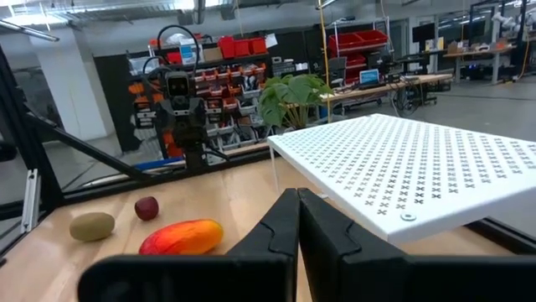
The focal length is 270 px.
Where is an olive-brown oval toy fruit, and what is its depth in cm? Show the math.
Position in the image: (92, 226)
Opposite edges: (92, 212), (92, 240)
Apparent size = 240 - 212 = 28 px
Physical size ≈ 4.9 cm
Depth = focal length * physical size / apparent size = 270 * 4.9 / 28 = 47.2 cm
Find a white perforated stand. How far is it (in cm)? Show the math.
Position in the image: (420, 176)
Opposite edges: (287, 160), (521, 202)
Apparent size = sqrt((521 - 287)^2 + (202 - 160)^2) = 238 px
Physical size ≈ 22.5 cm
Depth = focal length * physical size / apparent size = 270 * 22.5 / 238 = 25.5 cm
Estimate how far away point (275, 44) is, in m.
4.555
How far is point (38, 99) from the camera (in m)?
4.475
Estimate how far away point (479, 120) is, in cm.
357.7
